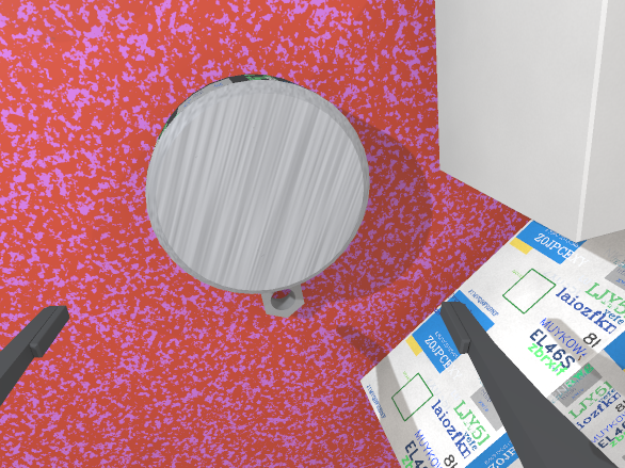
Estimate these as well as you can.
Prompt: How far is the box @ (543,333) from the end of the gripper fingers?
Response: 5.7 inches

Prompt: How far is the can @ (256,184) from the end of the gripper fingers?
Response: 2.2 inches

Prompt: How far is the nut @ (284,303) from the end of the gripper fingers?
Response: 4.1 inches

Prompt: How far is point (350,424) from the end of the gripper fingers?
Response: 7.3 inches

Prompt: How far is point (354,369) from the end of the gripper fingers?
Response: 6.1 inches

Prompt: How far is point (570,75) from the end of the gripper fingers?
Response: 4.3 inches

